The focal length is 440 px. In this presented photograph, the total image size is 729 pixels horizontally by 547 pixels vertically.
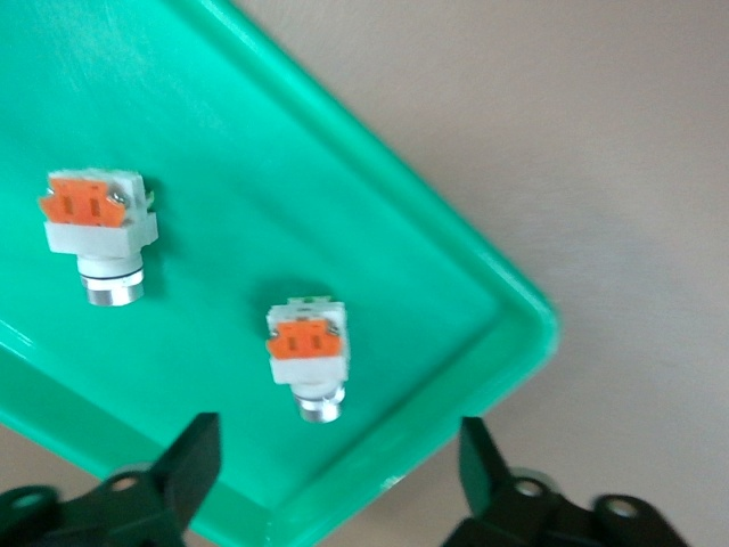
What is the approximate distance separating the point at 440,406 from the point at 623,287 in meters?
0.12

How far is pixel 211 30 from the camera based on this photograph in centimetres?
18.0

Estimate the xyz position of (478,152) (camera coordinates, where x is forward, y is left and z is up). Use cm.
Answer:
(20.7, -5.2, 5.9)

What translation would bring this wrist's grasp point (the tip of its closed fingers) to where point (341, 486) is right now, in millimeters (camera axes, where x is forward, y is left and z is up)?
(108, 6, -66)

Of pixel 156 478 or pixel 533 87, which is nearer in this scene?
pixel 156 478

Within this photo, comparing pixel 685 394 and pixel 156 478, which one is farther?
pixel 685 394

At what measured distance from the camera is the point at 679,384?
0.846ft

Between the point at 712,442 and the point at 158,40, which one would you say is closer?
the point at 158,40

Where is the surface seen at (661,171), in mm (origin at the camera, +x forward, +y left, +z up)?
(210, -140, 51)

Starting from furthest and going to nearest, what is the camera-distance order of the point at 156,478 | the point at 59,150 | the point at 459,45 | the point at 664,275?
the point at 664,275
the point at 59,150
the point at 459,45
the point at 156,478

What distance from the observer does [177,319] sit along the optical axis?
246 millimetres

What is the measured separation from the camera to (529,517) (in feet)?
0.32

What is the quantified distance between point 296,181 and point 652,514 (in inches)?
7.16

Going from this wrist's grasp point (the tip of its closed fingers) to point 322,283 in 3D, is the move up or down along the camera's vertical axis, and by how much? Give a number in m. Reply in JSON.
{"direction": "up", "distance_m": 0.060}

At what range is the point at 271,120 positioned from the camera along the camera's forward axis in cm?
20.3

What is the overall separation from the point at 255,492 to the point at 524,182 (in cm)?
25.8

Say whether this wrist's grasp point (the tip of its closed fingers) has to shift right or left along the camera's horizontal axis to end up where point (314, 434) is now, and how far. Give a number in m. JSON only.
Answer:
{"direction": "left", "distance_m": 0.023}

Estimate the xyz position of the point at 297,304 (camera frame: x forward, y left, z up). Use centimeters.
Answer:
(23.1, 3.7, -1.4)

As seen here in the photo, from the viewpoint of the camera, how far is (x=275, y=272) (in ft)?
0.77

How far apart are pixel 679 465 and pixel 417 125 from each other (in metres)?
0.27

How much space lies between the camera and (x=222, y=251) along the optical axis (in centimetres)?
22.9

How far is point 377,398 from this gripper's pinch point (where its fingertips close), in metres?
0.10

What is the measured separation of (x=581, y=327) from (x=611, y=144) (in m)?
0.10

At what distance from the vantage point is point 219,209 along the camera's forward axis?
0.22 m

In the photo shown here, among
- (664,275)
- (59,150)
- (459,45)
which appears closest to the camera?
(459,45)

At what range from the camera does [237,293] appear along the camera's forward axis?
9.39 inches

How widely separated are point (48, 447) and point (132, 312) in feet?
0.31
